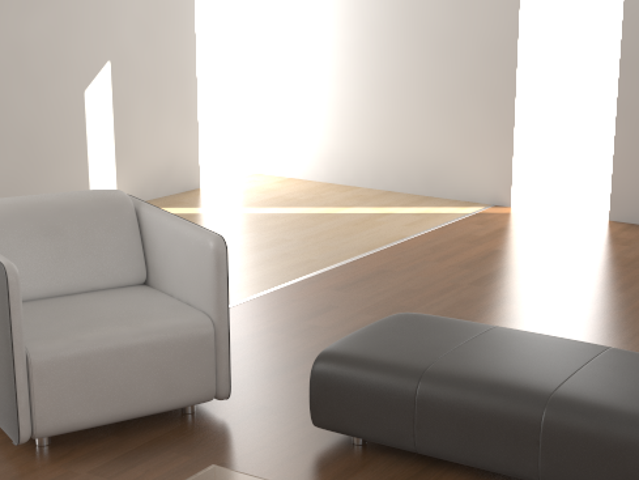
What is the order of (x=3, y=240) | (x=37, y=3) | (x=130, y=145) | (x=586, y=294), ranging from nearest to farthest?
(x=3, y=240)
(x=586, y=294)
(x=37, y=3)
(x=130, y=145)

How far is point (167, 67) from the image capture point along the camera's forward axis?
26.0ft

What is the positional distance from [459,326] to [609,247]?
286cm

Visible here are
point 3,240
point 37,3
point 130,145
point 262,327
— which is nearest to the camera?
point 3,240

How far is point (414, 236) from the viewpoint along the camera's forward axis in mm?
6953

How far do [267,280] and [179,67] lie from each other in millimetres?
2550

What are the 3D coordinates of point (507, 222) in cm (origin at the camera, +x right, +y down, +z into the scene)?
(120, -11, 732)

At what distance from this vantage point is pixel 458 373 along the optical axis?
3.65 metres

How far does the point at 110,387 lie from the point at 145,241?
2.57 feet

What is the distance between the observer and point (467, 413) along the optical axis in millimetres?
3567

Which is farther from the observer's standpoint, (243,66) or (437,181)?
(243,66)

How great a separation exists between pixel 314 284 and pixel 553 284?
123 cm

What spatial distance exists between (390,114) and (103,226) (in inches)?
158

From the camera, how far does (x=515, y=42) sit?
24.8 feet

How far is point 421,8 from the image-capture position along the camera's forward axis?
7.89 m

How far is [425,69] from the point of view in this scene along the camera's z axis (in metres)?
7.97

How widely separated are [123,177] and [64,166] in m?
0.51

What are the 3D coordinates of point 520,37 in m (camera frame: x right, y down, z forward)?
(1.32, -1.33, 7.55)

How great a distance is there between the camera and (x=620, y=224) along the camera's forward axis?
7.30 metres

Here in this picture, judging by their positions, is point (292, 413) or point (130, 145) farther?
point (130, 145)

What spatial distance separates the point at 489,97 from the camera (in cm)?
773

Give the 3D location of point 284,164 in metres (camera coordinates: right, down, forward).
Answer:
(-0.26, -0.57, 8.80)

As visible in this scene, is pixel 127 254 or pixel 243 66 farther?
pixel 243 66
